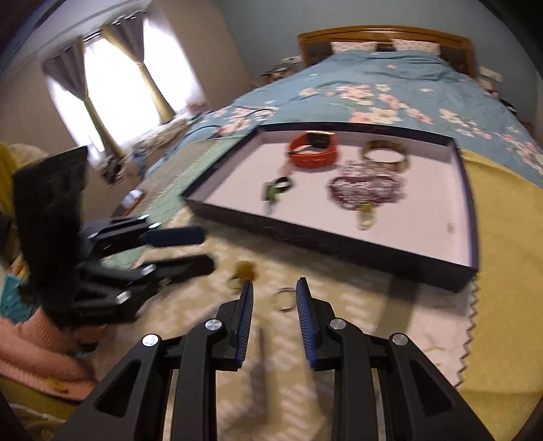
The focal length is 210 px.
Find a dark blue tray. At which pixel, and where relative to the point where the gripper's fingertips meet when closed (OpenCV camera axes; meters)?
(325, 239), offset (0.036, -0.033, 0.013)

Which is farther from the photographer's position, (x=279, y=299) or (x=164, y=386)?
(x=279, y=299)

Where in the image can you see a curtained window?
(112, 88)

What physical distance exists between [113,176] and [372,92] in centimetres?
215.8

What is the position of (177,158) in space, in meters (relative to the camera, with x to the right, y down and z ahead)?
(-0.232, -0.185, 0.447)

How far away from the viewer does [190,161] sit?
0.396 m

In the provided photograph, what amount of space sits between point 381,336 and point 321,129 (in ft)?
0.876

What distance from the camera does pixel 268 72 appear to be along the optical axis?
200.7cm

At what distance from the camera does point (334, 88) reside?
596mm

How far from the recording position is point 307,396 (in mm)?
98

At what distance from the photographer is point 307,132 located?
0.259m

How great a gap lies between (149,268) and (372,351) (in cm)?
13.2

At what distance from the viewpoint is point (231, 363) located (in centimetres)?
6.5

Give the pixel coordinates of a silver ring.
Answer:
[285,299]

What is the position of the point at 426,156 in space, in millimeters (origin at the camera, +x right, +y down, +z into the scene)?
(192, -98, 193)

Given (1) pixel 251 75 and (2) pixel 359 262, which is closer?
(2) pixel 359 262

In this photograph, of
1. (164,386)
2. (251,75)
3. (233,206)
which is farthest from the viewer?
(251,75)

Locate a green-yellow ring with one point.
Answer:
(244, 270)

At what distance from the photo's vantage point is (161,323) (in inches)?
6.43

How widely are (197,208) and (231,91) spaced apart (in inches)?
107.97

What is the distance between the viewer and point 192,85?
1.890 m
